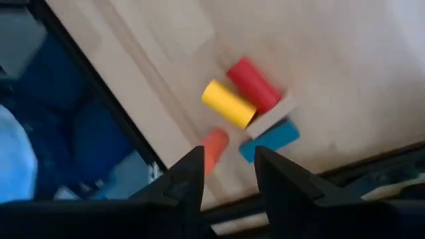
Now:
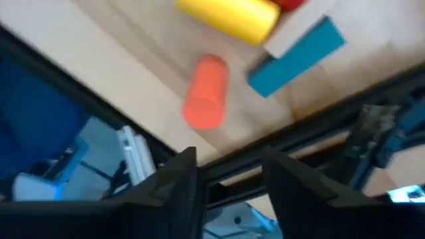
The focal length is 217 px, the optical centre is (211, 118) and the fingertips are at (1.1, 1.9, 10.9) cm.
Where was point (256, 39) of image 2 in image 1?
[242, 126]
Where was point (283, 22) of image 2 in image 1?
[257, 118]
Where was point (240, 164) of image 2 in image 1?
[229, 213]
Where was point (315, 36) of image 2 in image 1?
[278, 129]
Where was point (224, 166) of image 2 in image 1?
[218, 213]
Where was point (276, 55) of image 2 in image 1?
[254, 137]
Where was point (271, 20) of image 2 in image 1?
[250, 117]
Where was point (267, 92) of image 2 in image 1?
[251, 159]
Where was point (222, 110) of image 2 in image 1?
[217, 164]
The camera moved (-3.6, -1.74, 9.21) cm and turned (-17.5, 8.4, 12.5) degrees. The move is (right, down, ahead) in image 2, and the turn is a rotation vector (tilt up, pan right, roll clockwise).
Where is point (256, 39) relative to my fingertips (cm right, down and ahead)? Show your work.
In image 1: (242, 126)
Lens distortion: small
With the camera's turn undone = (242, 126) rotated by (17.5, -8.4, -12.5) degrees = (204, 55)
Parallax in x = 204 - 256 = -52 px
Pixels from centre = 204 - 211 = -7 px
Depth = (focal length × move right - pixels from centre × move ahead) / parallax = (217 × (-3.6) - (-7) × 9.21) / (-52) = (-781.2 - (-64.47)) / (-52) = -716.73 / (-52) = 13.8 cm
Right of the camera = (x - centre x) × depth / focal length = (256 - 211) × 13.8 / 217 = 2.9 cm
Down from the camera = (y - centre y) × depth / focal length = (39 - 118) × 13.8 / 217 = -5.0 cm
Offset = (right, down, depth) - fingertips = (2.9, -5.0, 13.8) - (1.1, 1.9, 10.9) = (1.8, -6.9, 2.9) cm
Between the fingers? no
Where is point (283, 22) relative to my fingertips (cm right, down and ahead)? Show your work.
In image 1: (257, 118)
Lens distortion: small
With the camera's turn undone = (257, 118) rotated by (17.5, -8.4, -12.5) degrees = (218, 44)
Parallax in x = 218 - 283 = -65 px
Pixels from centre = 218 - 211 = 7 px
Depth = (focal length × move right - pixels from centre × move ahead) / parallax = (217 × (-3.6) - 7 × 9.21) / (-65) = (-781.2 - 64.47) / (-65) = -845.67 / (-65) = 13.0 cm
Right of the camera = (x - centre x) × depth / focal length = (283 - 211) × 13.0 / 217 = 4.3 cm
Down from the camera = (y - centre y) × depth / focal length = (22 - 118) × 13.0 / 217 = -5.8 cm
Offset = (right, down, depth) - fingertips = (4.3, -5.8, 13.0) - (1.1, 1.9, 10.9) = (3.2, -7.7, 2.1) cm
Between the fingers? no
